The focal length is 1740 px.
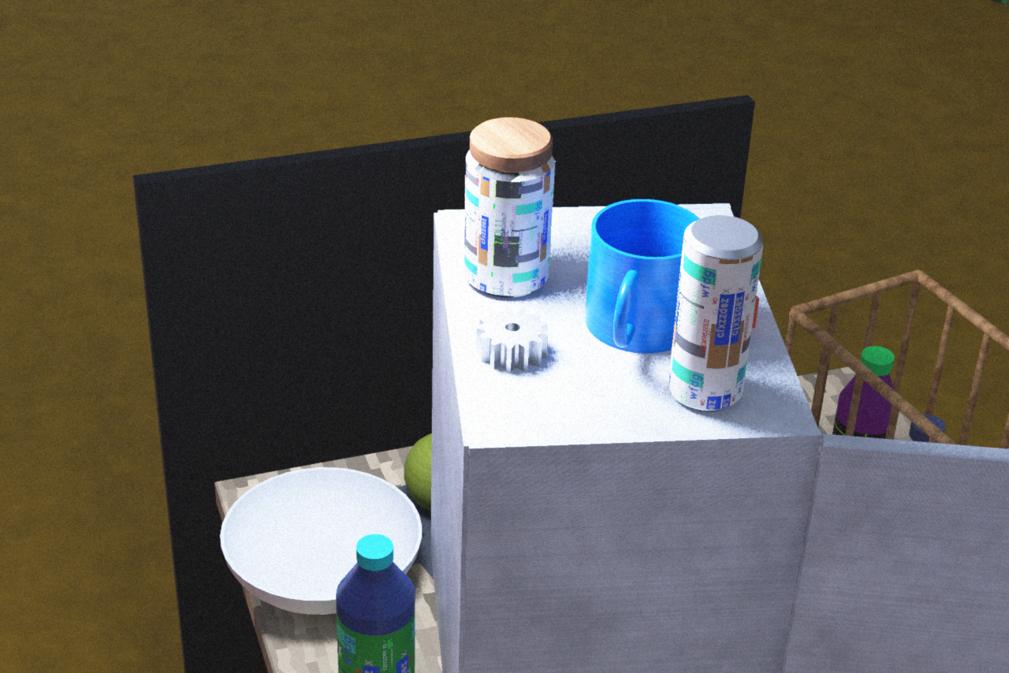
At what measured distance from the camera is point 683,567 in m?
1.26

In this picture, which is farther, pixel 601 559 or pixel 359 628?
pixel 359 628

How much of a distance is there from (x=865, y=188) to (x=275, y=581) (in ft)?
8.90

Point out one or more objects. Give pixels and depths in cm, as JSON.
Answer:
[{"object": "bottle", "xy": [375, 612], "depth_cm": 140.2}, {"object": "gear", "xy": [511, 339], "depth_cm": 125.2}]

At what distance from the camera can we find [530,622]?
4.201ft

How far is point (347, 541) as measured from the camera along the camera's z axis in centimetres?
164.7

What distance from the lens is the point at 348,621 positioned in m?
1.41

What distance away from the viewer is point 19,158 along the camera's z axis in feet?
13.21

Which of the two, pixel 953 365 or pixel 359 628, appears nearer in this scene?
pixel 359 628

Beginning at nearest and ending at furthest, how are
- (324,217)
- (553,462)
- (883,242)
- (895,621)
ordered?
1. (553,462)
2. (895,621)
3. (324,217)
4. (883,242)

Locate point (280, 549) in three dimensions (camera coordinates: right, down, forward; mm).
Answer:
(-211, 200, 1633)

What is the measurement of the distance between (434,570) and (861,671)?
0.43 meters

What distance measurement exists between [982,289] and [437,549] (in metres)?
2.43

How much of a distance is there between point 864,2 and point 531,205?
384.6 centimetres

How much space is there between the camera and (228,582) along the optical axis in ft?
7.49

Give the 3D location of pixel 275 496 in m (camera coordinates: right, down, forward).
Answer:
(-0.217, 0.151, 1.651)

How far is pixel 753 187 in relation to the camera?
158.54 inches

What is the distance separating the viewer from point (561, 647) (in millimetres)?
1299
